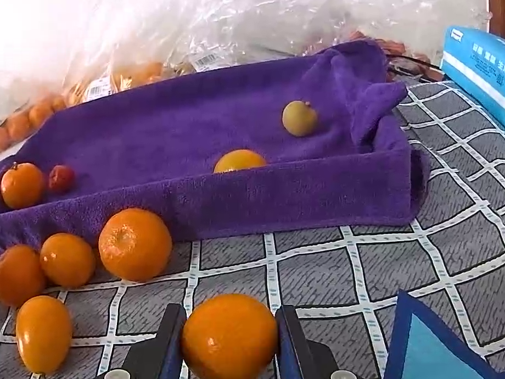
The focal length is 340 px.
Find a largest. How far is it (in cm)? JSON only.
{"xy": [135, 244], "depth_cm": 16.9}
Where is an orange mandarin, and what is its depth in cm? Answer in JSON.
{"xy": [229, 341], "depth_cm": 9.5}
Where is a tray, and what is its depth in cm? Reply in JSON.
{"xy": [279, 200], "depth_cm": 17.8}
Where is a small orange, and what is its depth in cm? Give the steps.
Pixel: (239, 162)
Opposite edges: (215, 163), (261, 156)
Apparent size = √((261 - 215)² + (163 - 156)²) = 47 px
Physical size ≈ 2.7 cm
Depth = focal length × physical size / apparent size = 340 × 2.7 / 47 = 19.5 cm
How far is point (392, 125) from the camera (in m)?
0.187
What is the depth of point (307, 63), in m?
0.308
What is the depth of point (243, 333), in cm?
9.7
